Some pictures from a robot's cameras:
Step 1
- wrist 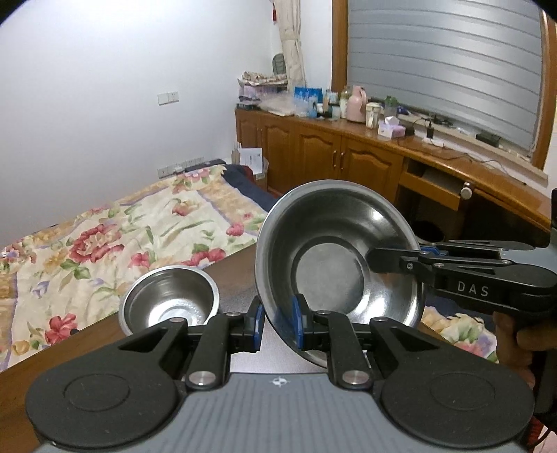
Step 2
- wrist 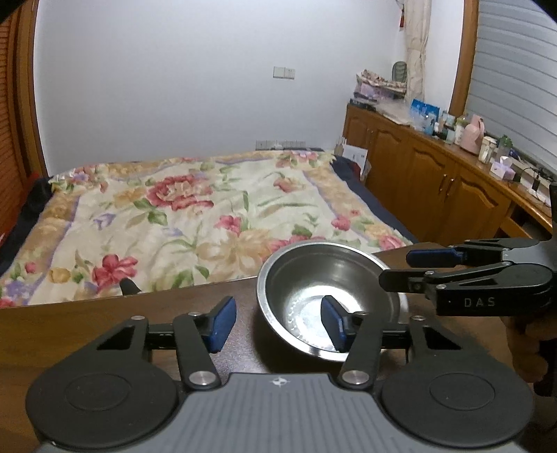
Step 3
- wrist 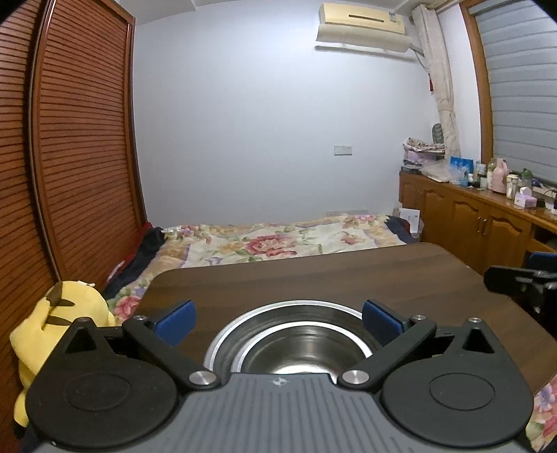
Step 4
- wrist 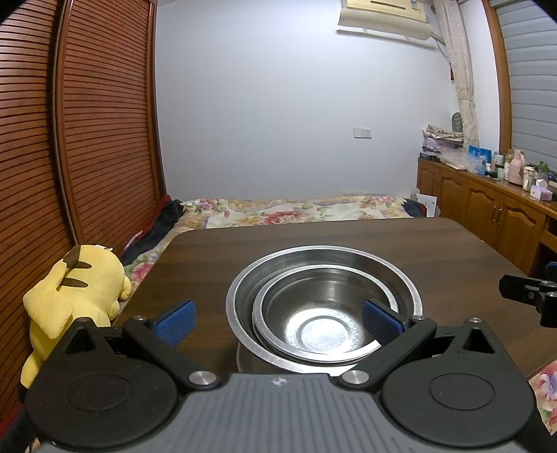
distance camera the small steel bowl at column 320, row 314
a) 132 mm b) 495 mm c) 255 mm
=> c
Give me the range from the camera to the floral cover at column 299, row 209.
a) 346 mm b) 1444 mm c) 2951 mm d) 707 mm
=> b
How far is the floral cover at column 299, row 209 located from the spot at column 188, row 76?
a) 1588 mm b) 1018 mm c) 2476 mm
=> a
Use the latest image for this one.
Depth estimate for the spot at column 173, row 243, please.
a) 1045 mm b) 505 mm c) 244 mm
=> b
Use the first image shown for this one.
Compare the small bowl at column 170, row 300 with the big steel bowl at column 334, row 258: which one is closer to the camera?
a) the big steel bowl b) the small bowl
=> a
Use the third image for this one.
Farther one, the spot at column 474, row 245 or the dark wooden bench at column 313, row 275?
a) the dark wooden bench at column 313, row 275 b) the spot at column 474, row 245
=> b
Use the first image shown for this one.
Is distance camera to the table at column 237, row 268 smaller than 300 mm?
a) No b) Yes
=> a
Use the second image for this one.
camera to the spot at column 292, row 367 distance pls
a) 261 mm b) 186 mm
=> b
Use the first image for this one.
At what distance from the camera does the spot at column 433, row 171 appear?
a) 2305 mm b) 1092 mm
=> b
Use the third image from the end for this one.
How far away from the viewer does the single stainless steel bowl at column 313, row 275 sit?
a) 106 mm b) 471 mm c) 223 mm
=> c
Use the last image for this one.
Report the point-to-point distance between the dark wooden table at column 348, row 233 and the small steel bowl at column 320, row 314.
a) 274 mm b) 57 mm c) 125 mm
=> a
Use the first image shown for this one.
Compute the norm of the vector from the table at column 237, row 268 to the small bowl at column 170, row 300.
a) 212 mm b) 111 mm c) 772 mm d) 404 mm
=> b
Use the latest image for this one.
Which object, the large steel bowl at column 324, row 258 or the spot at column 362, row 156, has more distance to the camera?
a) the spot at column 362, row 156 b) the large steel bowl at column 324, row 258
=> a
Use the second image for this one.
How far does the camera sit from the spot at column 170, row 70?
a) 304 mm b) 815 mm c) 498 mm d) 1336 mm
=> d
